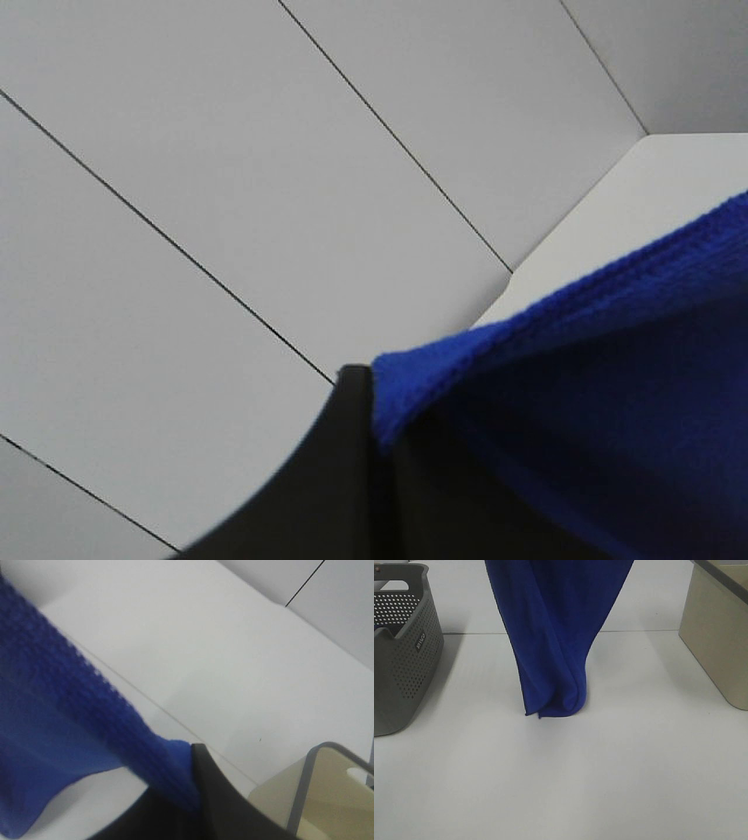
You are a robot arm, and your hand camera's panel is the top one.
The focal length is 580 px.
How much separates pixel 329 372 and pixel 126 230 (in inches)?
16.95

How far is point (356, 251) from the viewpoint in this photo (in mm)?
1040

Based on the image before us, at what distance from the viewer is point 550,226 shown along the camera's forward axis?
1151 millimetres

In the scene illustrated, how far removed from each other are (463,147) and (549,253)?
263 mm

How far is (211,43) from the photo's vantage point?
2.991 feet

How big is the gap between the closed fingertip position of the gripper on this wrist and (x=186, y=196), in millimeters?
881

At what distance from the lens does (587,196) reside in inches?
45.48

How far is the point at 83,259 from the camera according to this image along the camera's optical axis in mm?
911

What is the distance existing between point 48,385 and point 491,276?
0.795 m

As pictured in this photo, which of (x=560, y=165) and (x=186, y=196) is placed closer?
(x=186, y=196)

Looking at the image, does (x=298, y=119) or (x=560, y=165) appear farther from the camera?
(x=560, y=165)

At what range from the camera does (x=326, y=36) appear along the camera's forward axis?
96.1 cm

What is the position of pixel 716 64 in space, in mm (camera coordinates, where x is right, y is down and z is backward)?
(660, -364, -1114)

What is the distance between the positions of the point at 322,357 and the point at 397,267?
0.215 meters

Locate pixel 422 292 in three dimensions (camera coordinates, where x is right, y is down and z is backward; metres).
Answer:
(0.096, 0.074, -1.092)

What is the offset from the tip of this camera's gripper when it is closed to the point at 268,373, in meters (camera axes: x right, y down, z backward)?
(-0.185, 0.182, -0.911)

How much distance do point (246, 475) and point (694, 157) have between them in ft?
3.201

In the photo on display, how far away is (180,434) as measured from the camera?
39.69 inches

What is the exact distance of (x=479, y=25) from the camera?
1.030 meters

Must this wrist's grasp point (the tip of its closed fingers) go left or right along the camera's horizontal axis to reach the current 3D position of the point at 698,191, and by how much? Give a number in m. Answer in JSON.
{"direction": "right", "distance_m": 0.529}

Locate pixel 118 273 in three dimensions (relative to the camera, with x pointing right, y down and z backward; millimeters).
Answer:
(-406, 30, -930)

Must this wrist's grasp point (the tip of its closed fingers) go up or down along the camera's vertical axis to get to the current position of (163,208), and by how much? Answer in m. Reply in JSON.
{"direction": "up", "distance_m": 0.107}

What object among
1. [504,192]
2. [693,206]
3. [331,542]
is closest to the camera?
[331,542]

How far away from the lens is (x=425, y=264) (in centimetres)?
108.4

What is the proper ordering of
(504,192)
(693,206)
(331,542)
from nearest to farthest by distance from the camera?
(331,542) → (693,206) → (504,192)

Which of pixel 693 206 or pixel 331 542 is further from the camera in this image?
pixel 693 206
